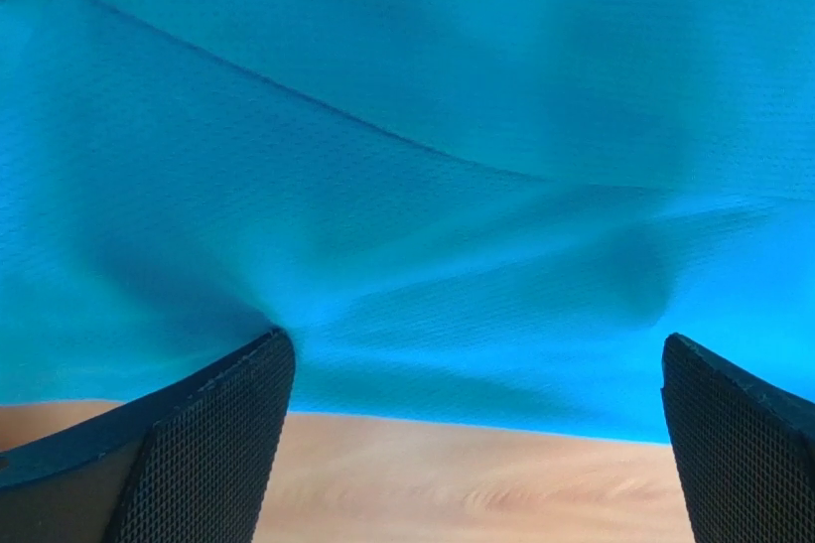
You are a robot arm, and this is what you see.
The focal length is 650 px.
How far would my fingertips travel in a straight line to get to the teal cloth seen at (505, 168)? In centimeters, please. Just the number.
4.4
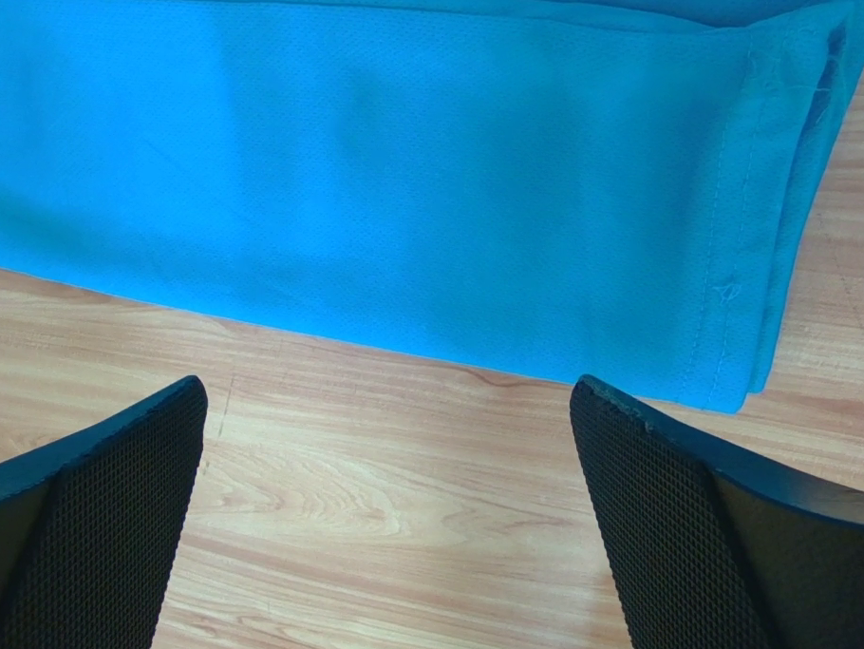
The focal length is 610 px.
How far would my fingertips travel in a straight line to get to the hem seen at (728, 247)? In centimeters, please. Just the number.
11.6
